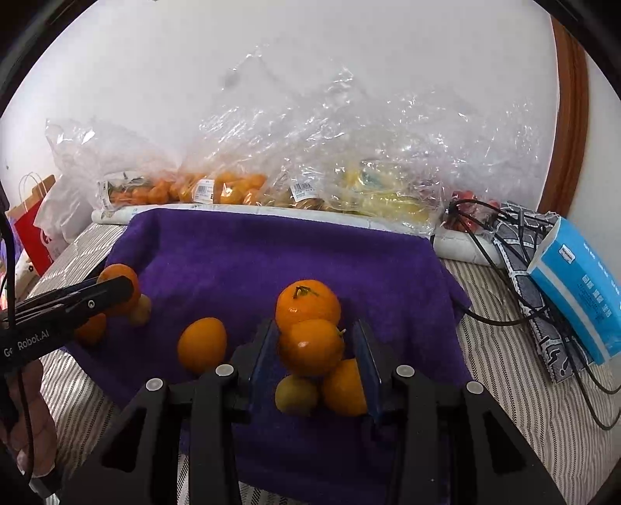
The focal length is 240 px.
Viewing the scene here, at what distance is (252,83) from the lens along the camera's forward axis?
26.3cm

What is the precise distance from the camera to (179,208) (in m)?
0.26

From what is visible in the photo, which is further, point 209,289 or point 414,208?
point 414,208

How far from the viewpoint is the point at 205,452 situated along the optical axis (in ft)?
0.13

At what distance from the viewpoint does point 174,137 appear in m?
0.35

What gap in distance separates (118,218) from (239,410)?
41.8cm

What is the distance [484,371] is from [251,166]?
0.37 meters

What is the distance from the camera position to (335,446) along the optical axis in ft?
0.34

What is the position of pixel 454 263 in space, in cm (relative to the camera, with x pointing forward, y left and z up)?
(23.6, -15.6, 0.1)

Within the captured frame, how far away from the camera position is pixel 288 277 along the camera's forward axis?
21.1 centimetres

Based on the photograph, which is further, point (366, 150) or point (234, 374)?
point (366, 150)

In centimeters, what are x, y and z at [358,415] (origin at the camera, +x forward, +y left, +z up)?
(11.7, -2.5, -8.8)

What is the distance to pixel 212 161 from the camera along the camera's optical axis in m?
0.34

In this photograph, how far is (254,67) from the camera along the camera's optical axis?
25.2 cm

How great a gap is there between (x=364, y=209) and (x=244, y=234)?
0.426ft

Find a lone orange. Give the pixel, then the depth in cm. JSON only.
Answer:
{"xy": [202, 344], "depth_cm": 13.0}

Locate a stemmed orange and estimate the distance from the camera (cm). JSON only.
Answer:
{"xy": [307, 303], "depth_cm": 14.5}

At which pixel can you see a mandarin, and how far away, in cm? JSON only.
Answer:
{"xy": [311, 346], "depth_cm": 11.3}

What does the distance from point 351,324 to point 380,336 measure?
0.02 metres

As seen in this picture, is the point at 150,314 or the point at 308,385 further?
the point at 150,314

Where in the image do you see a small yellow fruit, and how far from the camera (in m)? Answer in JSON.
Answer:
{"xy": [297, 396], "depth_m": 0.115}
